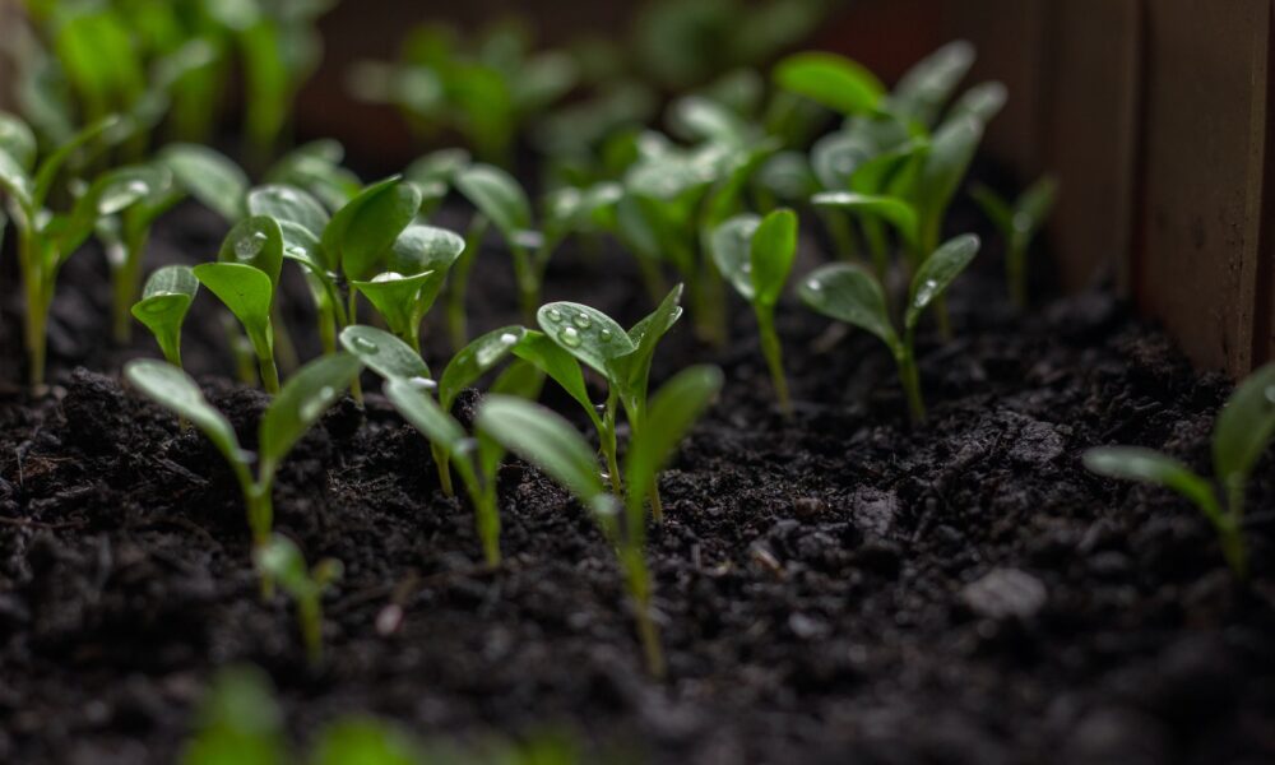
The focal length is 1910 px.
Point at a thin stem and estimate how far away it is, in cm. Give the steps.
Location: (774, 357)
Edges: (763, 306), (787, 416)
Size in pixels = sqrt((787 - 763)**2 + (416 - 306)**2) = 113 px
Actual size ~ 1.9 cm
Distance from the camera = focal length * actual size / size in pixels = 1910 * 1.9 / 113 = 32.1 cm
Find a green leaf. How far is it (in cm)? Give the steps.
Location: (668, 426)
Edges: (629, 505), (705, 366)
Size in pixels = sqrt((705 - 629)**2 + (505 - 366)**2) = 158 px
Actual size ~ 2.0 cm
Distance from the camera = focal length * actual size / size in pixels = 1910 * 2.0 / 158 = 24.2 cm
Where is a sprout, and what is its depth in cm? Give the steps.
Location: (588, 486)
Edges: (542, 407), (662, 675)
Size in pixels = sqrt((662 - 542)**2 + (675 - 407)**2) = 294 px
Actual size ~ 3.7 cm
Distance from the camera = focal length * actual size / size in pixels = 1910 * 3.7 / 294 = 24.0 cm
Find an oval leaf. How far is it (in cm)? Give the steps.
Location: (830, 82)
Edges: (775, 66), (882, 96)
Size in pixels = sqrt((882 - 775)**2 + (96 - 66)**2) = 111 px
Actual size ~ 2.0 cm
Distance from the camera = focal length * actual size / size in pixels = 1910 * 2.0 / 111 = 34.4 cm
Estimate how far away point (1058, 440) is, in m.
0.287
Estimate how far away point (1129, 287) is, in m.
0.336
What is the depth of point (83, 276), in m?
0.389
